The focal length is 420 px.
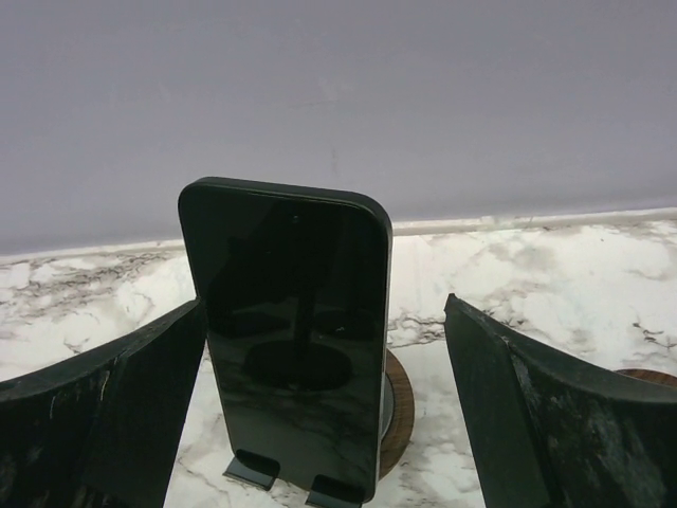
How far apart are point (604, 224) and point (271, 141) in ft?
0.79

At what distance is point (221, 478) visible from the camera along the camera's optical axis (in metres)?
0.23

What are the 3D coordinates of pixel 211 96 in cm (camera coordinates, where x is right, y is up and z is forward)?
(-7.8, 9.6, 24.8)

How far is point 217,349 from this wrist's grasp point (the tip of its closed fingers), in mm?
46

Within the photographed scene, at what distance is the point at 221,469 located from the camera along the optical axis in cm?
23.8

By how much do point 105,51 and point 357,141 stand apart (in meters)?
0.15

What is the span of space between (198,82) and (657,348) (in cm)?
30.9

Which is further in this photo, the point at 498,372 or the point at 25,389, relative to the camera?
the point at 498,372

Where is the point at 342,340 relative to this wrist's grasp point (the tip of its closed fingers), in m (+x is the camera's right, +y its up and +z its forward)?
(0.006, -0.009, -0.008)

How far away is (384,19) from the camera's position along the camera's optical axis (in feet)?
0.68

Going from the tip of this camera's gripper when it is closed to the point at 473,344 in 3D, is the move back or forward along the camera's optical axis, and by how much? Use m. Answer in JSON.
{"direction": "back", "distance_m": 0.032}

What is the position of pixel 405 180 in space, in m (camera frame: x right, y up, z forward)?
(0.045, 0.054, 0.294)

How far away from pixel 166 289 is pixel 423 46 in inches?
9.81

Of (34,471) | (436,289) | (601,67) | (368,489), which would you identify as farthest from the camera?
(436,289)

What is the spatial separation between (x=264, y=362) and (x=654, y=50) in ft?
0.81

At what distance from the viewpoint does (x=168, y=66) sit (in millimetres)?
233

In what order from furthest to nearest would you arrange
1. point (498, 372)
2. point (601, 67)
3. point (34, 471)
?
point (601, 67)
point (498, 372)
point (34, 471)

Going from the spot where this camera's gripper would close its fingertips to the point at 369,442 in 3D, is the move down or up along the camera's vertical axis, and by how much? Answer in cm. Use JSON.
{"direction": "down", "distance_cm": 5.5}

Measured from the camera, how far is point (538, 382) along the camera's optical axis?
0.258ft

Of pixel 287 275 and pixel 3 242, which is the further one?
pixel 3 242

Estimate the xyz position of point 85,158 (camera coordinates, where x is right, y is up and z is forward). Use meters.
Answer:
(-0.181, 0.069, 0.290)

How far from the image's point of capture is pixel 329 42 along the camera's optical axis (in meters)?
0.22

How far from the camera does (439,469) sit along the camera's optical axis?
0.726 feet

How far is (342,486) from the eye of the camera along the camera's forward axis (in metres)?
0.18

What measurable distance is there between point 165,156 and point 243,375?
0.621ft

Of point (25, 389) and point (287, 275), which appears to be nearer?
point (25, 389)

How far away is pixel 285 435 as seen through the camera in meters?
0.18
